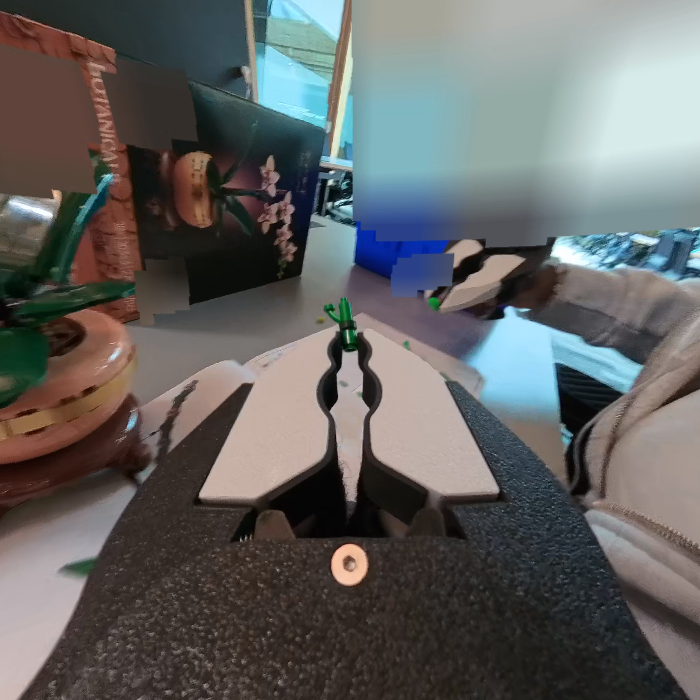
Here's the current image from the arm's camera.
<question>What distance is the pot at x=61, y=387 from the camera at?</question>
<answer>11.8 centimeters.</answer>
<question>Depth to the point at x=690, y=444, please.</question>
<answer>16.3 centimeters.</answer>
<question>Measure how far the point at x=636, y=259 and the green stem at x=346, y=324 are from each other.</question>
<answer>495.7 centimeters.</answer>
